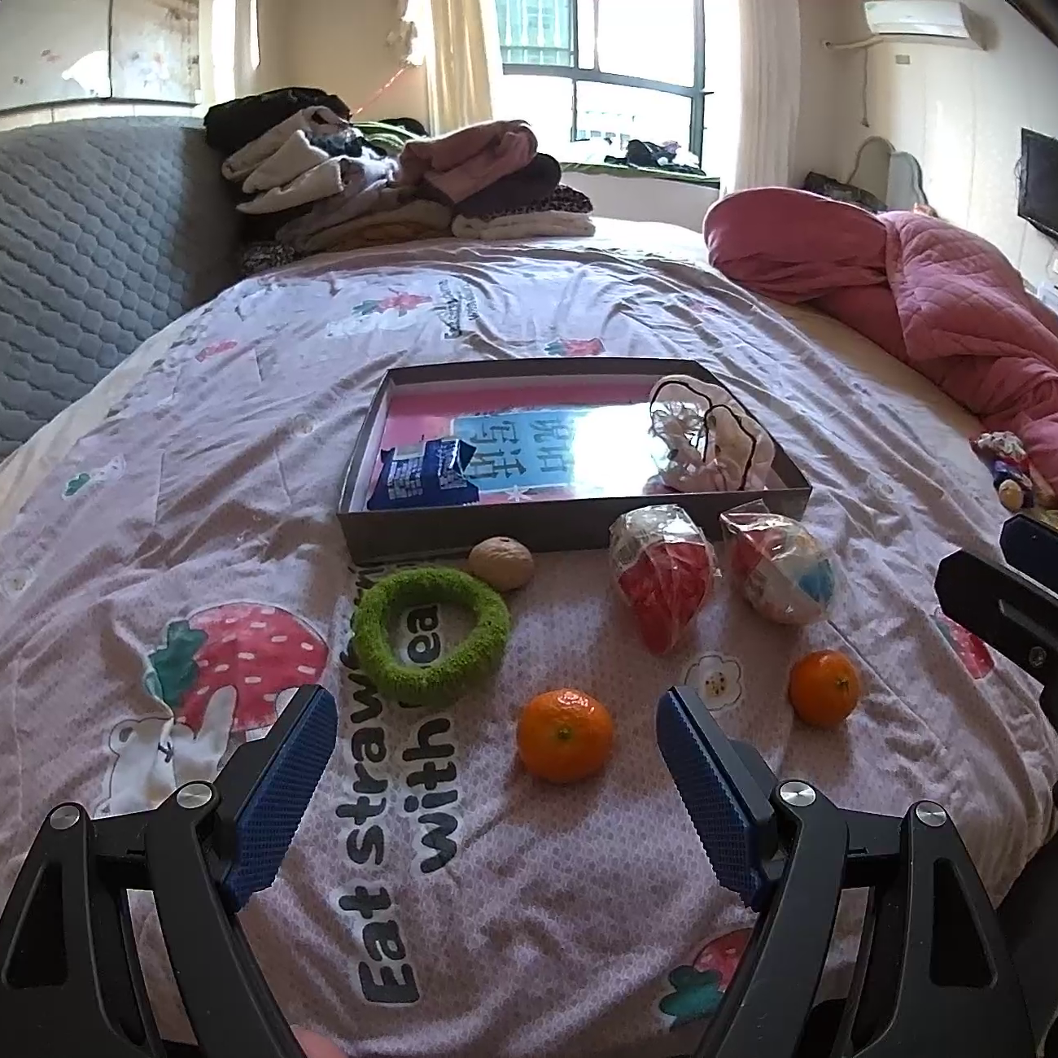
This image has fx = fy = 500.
The physical width of the walnut comes out to 3.3 centimeters.
Between the walnut and the bed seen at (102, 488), the greater distance from the camera belongs to the bed.
Measured from the camera, the shallow box is 28.2 centimeters away.
